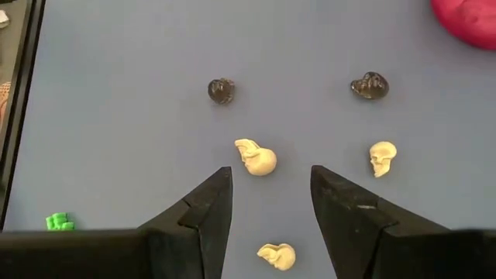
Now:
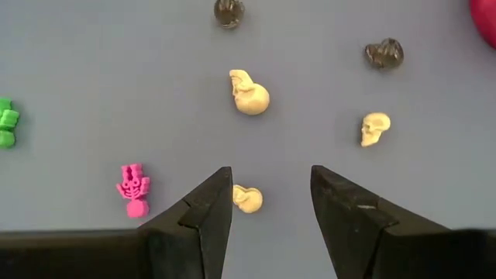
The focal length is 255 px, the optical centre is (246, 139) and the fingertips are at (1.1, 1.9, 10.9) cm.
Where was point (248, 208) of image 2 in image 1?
[282, 266]
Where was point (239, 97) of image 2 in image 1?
[248, 163]
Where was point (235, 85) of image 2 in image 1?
[242, 153]
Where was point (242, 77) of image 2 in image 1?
[246, 145]
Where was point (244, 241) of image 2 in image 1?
out of view
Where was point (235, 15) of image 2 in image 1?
[228, 92]
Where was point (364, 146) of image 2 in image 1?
[378, 177]
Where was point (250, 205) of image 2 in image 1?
[283, 262]
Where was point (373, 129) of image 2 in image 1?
[381, 158]
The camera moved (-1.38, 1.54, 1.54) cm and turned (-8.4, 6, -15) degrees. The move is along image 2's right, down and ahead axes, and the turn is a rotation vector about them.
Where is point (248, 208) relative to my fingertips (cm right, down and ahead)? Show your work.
Same point in image 1: (282, 266)
Lens distortion: small
Without the rotation = (282, 266) rotated by (8.4, -6, 15) degrees = (227, 224)
Shift in x = 227 - 248 = -21 px
Pixels from centre = 227 - 246 = -19 px
Depth = (focal length * move right - pixels from centre * move ahead) / shift = (255 * (-1.38) - (-19) * 1.54) / (-21) = (-351.9 - (-29.26)) / (-21) = -322.64 / (-21) = 15.4 cm
Right of the camera = (x - centre x) * depth / focal length = (248 - 246) * 15.4 / 255 = 0.1 cm
Down from the camera = (y - centre y) * depth / focal length = (208 - 139) * 15.4 / 255 = 4.2 cm
Offset = (right, down, depth) - fingertips = (0.1, 4.2, 15.4) - (1.1, 1.9, 10.9) = (-1.0, 2.3, 4.5) cm
Between the fingers? no
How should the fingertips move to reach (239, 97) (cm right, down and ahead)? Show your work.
Same point in image 1: (248, 163)
Lens distortion: small
Without the rotation = (248, 163) rotated by (8.4, -6, 15) degrees = (220, 122)
Shift in y = 122 - 97 = 25 px
Pixels from centre = 122 - 139 = -17 px
Depth = (focal length * move down - pixels from centre * move ahead) / shift = (255 * 1.54 - (-17) * 1.54) / 25 = (392.7 - (-26.18)) / 25 = 418.88 / 25 = 16.8 cm
Right of the camera = (x - centre x) * depth / focal length = (239 - 246) * 16.8 / 255 = -0.5 cm
Down from the camera = (y - centre y) * depth / focal length = (97 - 139) * 16.8 / 255 = -2.8 cm
Offset = (right, down, depth) - fingertips = (-0.5, -2.8, 16.8) - (1.1, 1.9, 10.9) = (-1.6, -4.7, 5.9) cm
Between the fingers? no
